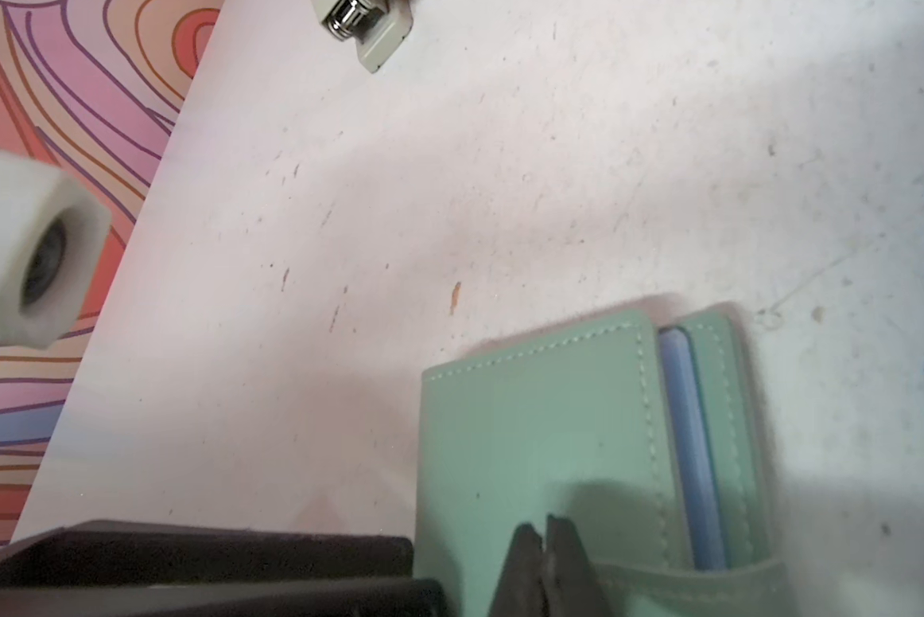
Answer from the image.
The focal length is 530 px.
Input: How far is the card holder at <543, 431> beyond where the jaws currently end, along the gripper axis?
Output: 0.8 inches
Input: Robot, how far up or down in your own frame do you need to shift to line up with the card holder at <543, 431>?
Output: 0.2 inches up
Input: Determine the left-right offset of the card holder at <543, 431> from the fingertips.
Output: 0.1 inches right
